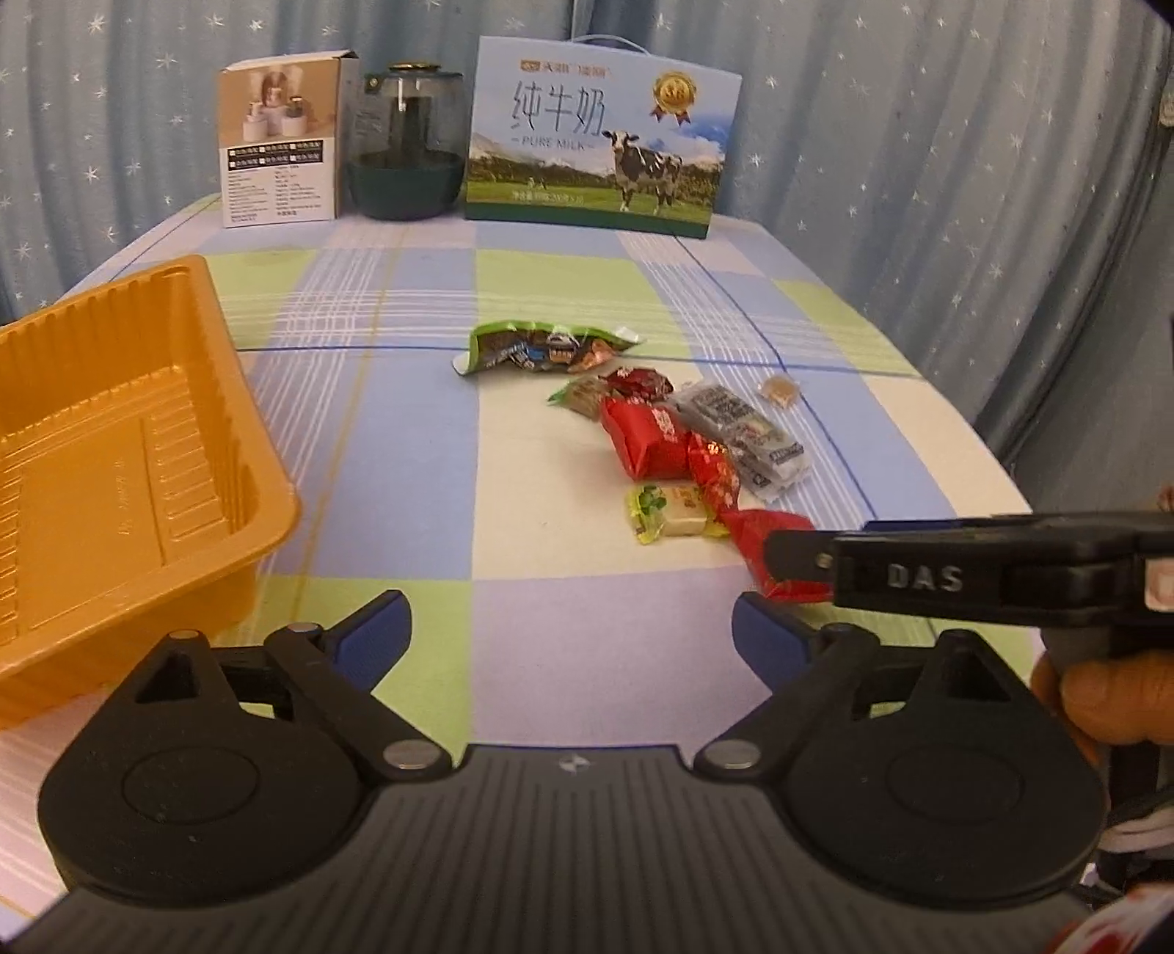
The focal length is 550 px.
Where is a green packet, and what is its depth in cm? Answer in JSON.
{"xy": [536, 346], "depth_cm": 31.6}
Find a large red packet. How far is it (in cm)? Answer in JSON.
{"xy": [752, 528], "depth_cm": 23.8}
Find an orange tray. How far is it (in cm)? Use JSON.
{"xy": [148, 492], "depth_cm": 21.5}
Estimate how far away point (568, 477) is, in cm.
27.1
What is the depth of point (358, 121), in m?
0.438
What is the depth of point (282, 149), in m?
0.436
